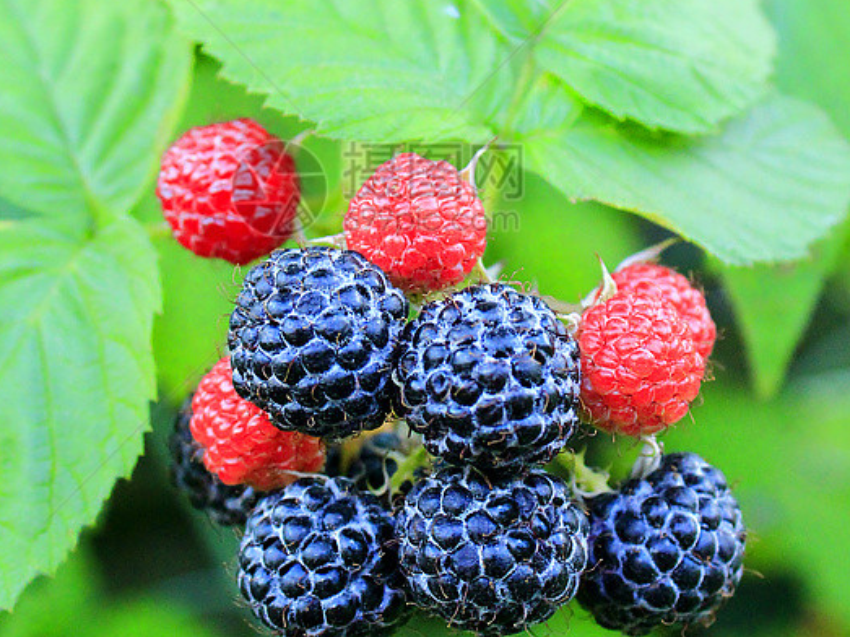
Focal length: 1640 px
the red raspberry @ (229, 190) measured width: 1.1 cm
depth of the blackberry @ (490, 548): 11.0 cm
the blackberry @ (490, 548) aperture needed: 1.3 cm
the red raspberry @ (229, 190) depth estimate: 12.6 cm
